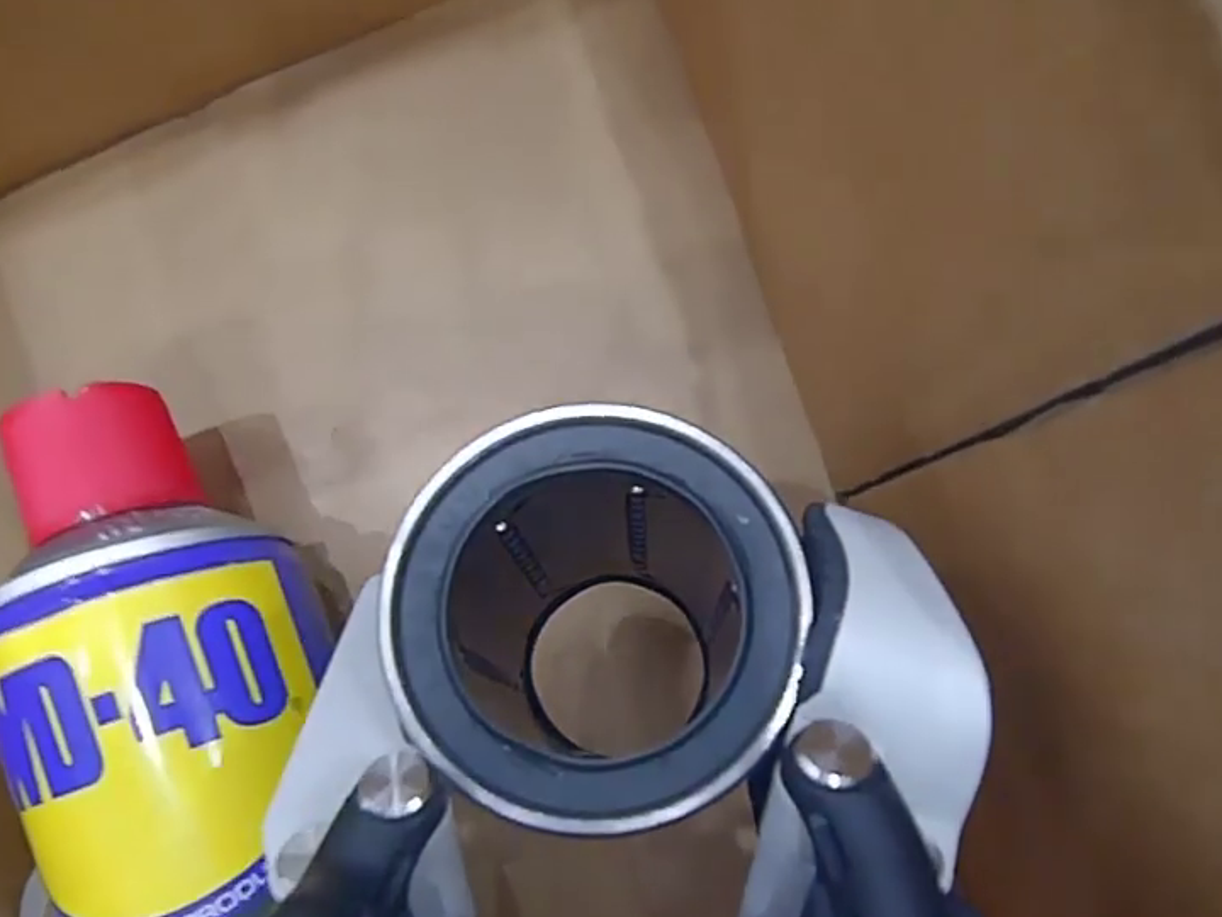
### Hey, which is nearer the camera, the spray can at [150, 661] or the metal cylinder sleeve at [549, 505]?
Closer: the metal cylinder sleeve

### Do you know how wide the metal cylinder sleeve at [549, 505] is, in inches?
Maybe 1.9 inches.

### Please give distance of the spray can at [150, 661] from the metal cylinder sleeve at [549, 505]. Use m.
I get 0.083 meters.

